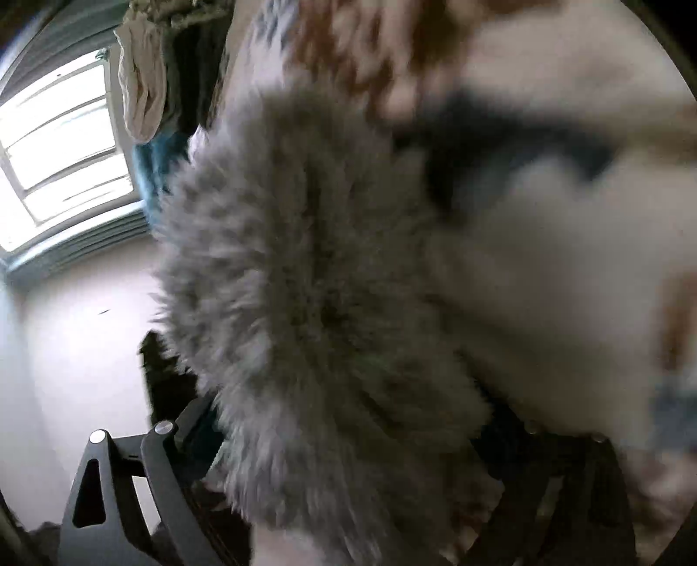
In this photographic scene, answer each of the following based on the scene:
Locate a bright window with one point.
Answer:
[61, 166]

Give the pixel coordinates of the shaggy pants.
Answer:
[305,283]

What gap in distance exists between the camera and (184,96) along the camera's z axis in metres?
0.284

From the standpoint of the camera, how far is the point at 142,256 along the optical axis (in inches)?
69.89
